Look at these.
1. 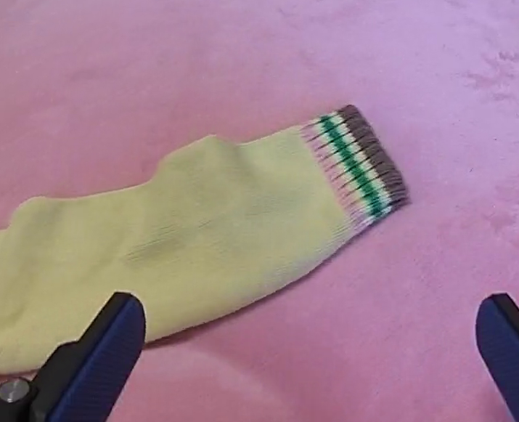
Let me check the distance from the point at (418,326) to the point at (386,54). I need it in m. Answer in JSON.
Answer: {"value_m": 0.176}
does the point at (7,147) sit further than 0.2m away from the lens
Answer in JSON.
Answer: {"value": true}
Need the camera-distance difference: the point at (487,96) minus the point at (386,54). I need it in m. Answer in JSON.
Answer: {"value_m": -0.039}
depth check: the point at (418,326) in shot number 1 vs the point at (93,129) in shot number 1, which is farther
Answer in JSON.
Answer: {"value": "point at (93,129) in shot number 1"}
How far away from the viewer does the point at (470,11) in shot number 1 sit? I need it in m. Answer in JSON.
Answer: {"value_m": 0.266}
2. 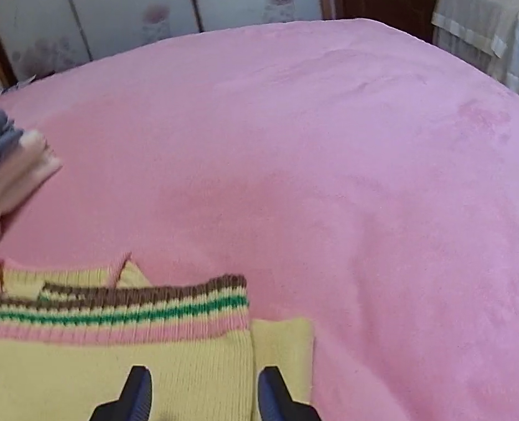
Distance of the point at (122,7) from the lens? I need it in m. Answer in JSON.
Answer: {"value_m": 1.621}
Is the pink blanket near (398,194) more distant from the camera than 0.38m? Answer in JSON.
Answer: {"value": false}
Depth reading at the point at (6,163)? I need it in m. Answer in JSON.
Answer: {"value_m": 0.326}
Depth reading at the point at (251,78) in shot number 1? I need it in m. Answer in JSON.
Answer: {"value_m": 0.289}
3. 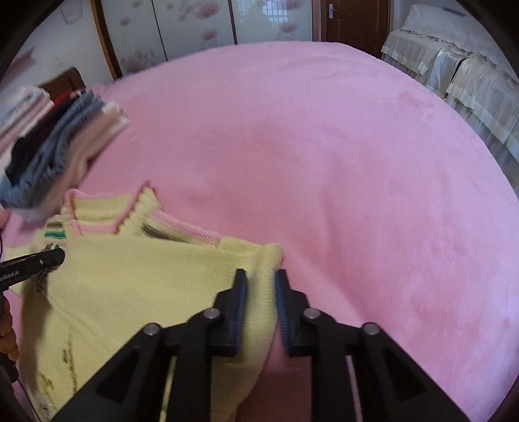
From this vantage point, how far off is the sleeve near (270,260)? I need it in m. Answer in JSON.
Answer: {"value_m": 0.114}
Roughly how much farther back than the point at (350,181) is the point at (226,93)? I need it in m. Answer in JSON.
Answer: {"value_m": 0.140}
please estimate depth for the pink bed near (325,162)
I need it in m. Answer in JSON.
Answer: {"value_m": 0.172}
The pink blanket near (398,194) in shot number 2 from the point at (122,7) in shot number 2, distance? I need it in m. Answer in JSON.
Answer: {"value_m": 2.007}
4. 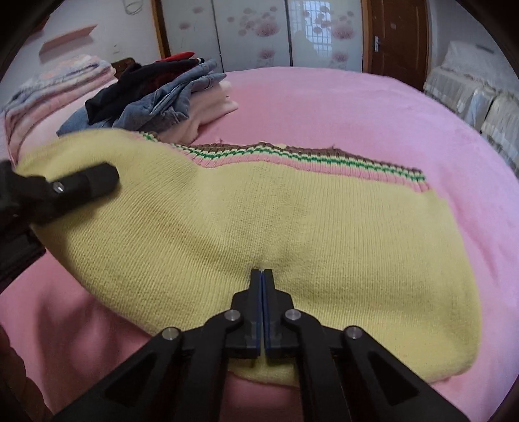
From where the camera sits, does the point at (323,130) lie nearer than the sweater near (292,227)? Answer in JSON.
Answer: {"value": false}
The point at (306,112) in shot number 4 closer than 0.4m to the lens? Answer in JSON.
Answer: {"value": true}
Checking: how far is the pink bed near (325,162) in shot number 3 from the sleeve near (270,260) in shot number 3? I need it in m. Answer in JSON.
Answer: {"value_m": 0.112}
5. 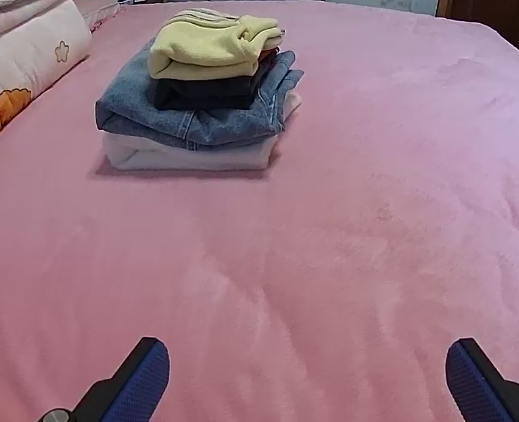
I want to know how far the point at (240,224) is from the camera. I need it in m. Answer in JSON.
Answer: {"value_m": 0.454}
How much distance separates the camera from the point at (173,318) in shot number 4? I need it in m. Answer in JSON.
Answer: {"value_m": 0.086}
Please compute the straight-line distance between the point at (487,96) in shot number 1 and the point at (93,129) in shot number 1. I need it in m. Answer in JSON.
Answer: {"value_m": 0.276}
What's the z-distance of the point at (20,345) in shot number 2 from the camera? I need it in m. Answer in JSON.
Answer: {"value_m": 0.160}
